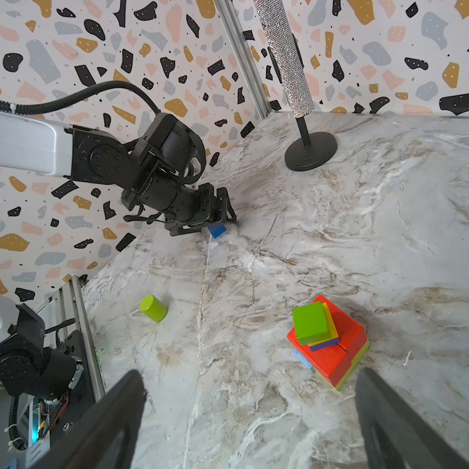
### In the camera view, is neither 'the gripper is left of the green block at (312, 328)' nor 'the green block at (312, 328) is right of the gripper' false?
Yes

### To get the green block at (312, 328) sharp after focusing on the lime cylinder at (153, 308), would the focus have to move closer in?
Yes

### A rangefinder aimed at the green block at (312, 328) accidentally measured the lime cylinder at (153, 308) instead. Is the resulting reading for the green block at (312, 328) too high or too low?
Too high

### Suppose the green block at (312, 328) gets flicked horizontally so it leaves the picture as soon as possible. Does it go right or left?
Right

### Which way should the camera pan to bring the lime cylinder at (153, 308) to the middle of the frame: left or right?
Left

